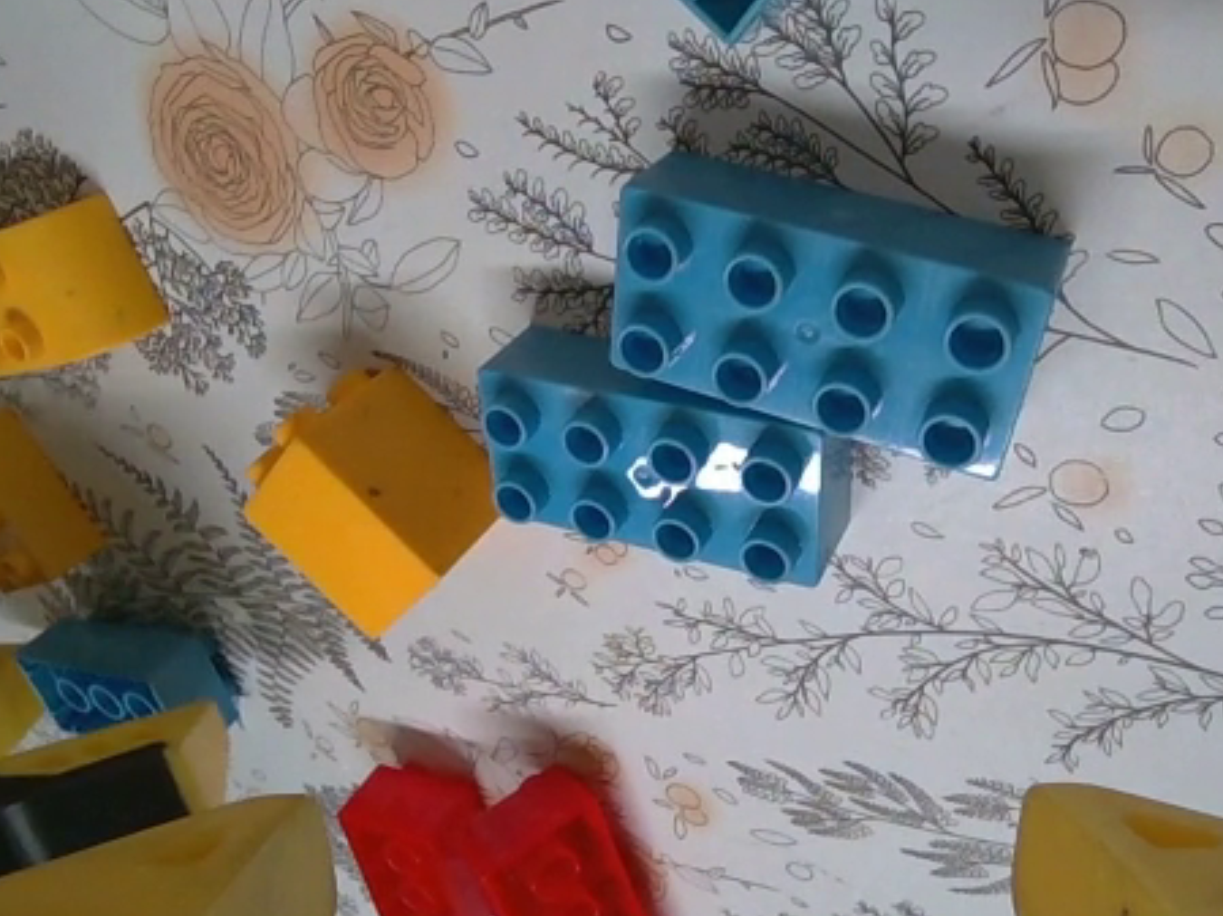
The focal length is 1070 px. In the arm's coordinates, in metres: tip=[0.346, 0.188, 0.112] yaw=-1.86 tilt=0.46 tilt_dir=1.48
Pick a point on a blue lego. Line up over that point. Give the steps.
Blue lego: pixel (865, 319)
Spot straight below the gripper: (902, 426)
Gap right in the picture ≈ -0.007 m
Gap up in the picture ≈ 0.017 m
Picture right, in the arm's axes = (cos(yaw), sin(yaw)) = (cos(-1.86), sin(-1.86)) = (-0.285, -0.958)
Picture up, in the arm's axes = (-sin(yaw), cos(yaw)) = (0.958, -0.285)
Move = gap right · picture right + gap up · picture up = -0.007 · (-0.285, -0.958) + 0.017 · (0.958, -0.285) = (0.018, 0.002) m
Goal = tip + move = (0.346, 0.188) + (0.018, 0.002) = (0.364, 0.190) m
Length of the move = √(0.018² + 0.002²) = 0.018 m
Lined up to begin with (within 0.02 m)? 0.018 < 0.02, so yes
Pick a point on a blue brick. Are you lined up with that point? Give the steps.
Blue brick: pixel (607, 455)
Spot straight below the gripper: (902, 426)
Gap right in the picture ≈ -0.047 m
Gap up in the picture ≈ -0.014 m
Picture right, in the arm's axes = (cos(yaw), sin(yaw)) = (cos(-1.86), sin(-1.86)) = (-0.285, -0.958)
Picture up, in the arm's axes = (-sin(yaw), cos(yaw)) = (0.958, -0.285)
Move = gap right · picture right + gap up · picture up = -0.047 · (-0.285, -0.958) + (-0.014) · (0.958, -0.285) = (0.000, 0.049) m
Goal = tip + move = (0.346, 0.188) + (0.000, 0.049) = (0.346, 0.237) m
Length of the move = √(0.000² + 0.049²) = 0.049 m
Lined up (within 0.02 m)? 0.049 ≥ 0.02, so no
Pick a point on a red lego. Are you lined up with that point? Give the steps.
Red lego: pixel (547, 857)
Spot straight below the gripper: (902, 426)
Gap right in the picture ≈ -0.072 m
Gap up in the picture ≈ -0.136 m
Picture right, in the arm's axes = (cos(yaw), sin(yaw)) = (cos(-1.86), sin(-1.86)) = (-0.285, -0.958)
Picture up, in the arm's axes = (-sin(yaw), cos(yaw)) = (0.958, -0.285)
Move = gap right · picture right + gap up · picture up = -0.072 · (-0.285, -0.958) + (-0.136) · (0.958, -0.285) = (-0.110, 0.108) m
Goal = tip + move = (0.346, 0.188) + (-0.110, 0.108) = (0.236, 0.296) m
Length of the move = √((-0.110)² + 0.108²) = 0.154 m
Lined up (within 0.02 m)? 0.154 ≥ 0.02, so no
